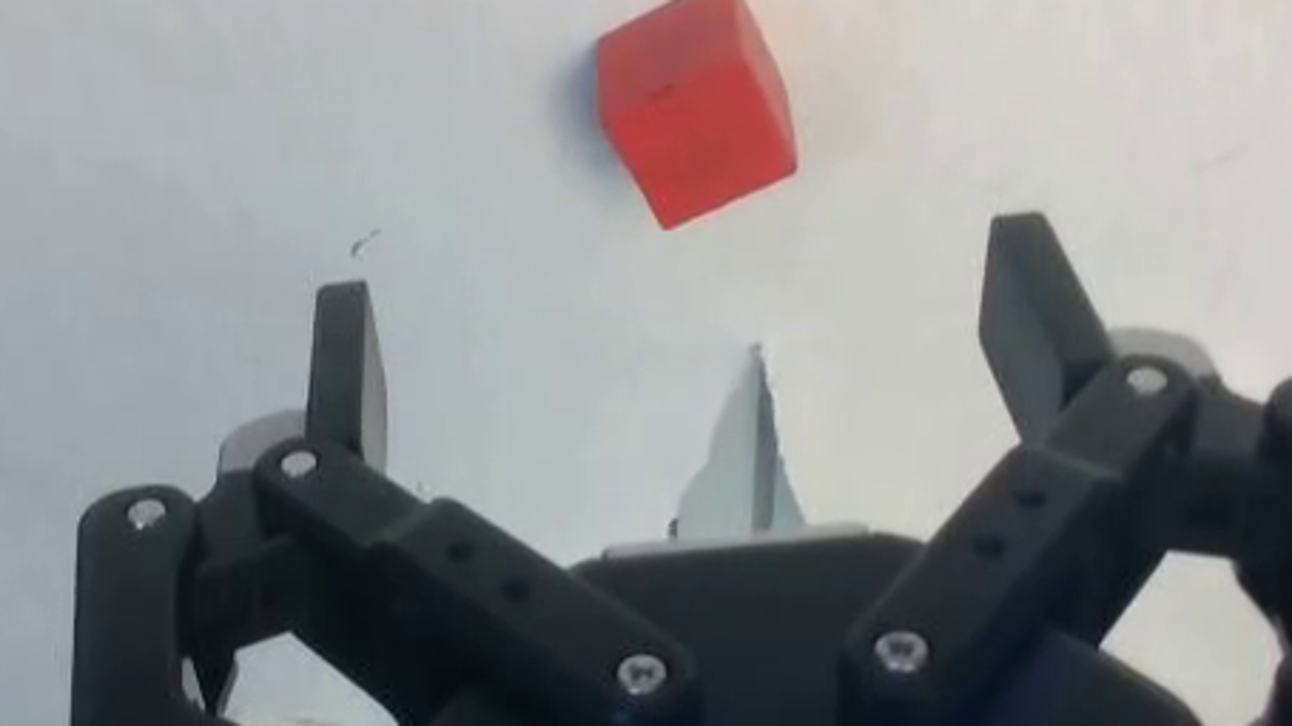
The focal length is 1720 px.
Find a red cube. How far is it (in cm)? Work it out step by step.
Position in the image: (695, 98)
Edges: (645, 15), (737, 198)
Apparent span = sqrt((737 - 645)^2 + (198 - 15)^2) = 205 px
Physical span ≈ 6.7 cm
Depth = focal length * physical span / apparent span = 1720 * 6.7 / 205 = 56.2 cm
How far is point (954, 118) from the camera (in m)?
0.595
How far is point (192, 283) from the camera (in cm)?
66.2
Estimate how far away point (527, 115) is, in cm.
60.3
